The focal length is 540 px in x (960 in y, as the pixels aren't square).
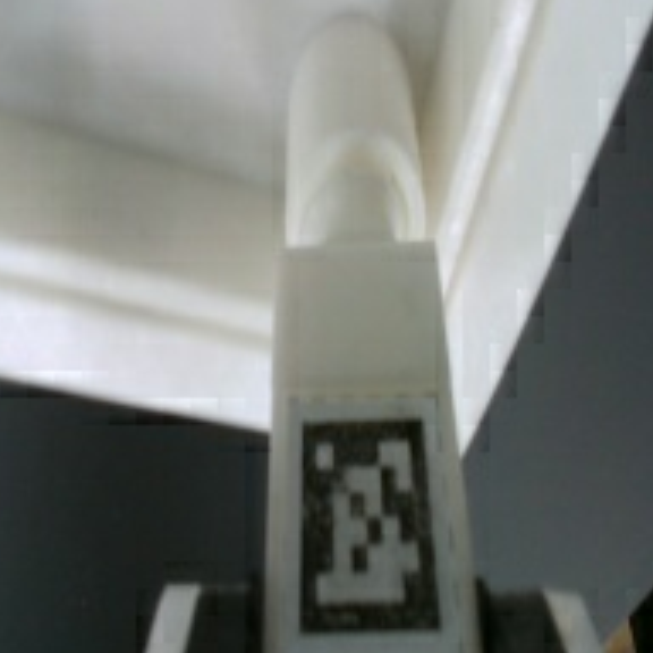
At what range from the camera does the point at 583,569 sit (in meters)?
0.261

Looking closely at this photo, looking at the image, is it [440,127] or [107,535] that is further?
[107,535]

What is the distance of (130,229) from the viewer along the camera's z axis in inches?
5.50

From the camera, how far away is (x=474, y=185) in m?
0.122

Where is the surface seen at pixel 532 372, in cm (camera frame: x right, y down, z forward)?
(7.5, 0.9, 19.7)

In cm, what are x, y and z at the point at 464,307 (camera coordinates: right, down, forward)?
(3.6, -0.3, 13.9)

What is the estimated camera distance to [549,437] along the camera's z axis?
21.3 cm

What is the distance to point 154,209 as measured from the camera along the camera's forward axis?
0.472ft

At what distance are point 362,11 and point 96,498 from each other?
16.4cm

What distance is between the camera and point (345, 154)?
9.7 centimetres

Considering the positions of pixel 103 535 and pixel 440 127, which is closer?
pixel 440 127

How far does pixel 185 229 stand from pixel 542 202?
3.53 inches

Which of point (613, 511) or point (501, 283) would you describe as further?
point (613, 511)

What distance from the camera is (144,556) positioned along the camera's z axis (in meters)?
0.248

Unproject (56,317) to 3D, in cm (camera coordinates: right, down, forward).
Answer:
(-6.8, -0.1, 13.7)

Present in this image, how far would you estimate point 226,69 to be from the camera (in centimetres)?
14.0

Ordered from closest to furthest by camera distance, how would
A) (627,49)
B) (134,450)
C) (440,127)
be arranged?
(627,49) < (440,127) < (134,450)

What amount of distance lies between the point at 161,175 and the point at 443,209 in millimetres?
77

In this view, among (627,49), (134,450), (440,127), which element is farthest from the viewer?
(134,450)

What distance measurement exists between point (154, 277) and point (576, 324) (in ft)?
0.456

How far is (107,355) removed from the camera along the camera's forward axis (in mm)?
143

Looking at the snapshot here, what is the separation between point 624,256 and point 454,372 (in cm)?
6.7

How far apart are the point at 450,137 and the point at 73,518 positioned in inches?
7.45
